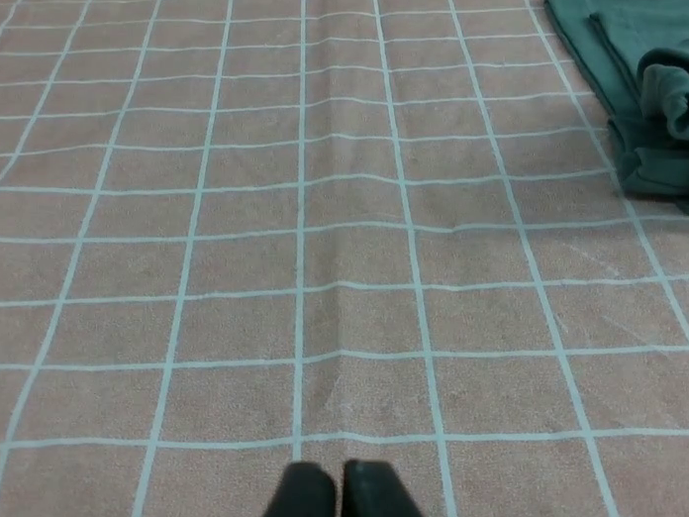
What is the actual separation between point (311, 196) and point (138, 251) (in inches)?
3.23

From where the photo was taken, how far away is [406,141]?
445mm

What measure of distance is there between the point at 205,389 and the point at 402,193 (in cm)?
14.3

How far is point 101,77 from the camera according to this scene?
0.513 metres

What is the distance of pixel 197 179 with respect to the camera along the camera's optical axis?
16.57 inches

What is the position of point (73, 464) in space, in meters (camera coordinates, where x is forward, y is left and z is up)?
(0.284, 0.088, -0.066)

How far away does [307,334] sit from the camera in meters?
0.332

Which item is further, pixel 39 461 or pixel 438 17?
pixel 438 17

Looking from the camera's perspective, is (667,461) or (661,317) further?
(661,317)

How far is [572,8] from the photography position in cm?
55.7

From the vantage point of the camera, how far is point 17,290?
1.167 ft

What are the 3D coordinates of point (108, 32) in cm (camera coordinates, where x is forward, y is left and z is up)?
(56.3, 14.7, 14.1)

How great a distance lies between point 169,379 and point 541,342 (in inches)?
5.31

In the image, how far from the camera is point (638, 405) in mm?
301

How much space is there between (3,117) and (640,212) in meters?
0.325

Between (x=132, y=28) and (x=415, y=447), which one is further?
(x=132, y=28)

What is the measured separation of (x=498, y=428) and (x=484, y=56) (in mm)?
285

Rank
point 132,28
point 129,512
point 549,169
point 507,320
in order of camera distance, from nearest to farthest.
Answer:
point 129,512 < point 507,320 < point 549,169 < point 132,28

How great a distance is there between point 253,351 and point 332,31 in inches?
11.29

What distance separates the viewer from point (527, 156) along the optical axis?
1.411ft

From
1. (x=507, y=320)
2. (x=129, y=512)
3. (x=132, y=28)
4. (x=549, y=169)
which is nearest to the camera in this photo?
(x=129, y=512)

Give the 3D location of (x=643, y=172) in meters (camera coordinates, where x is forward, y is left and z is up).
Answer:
(0.387, -0.127, 0.036)

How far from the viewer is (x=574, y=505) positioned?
0.881 ft
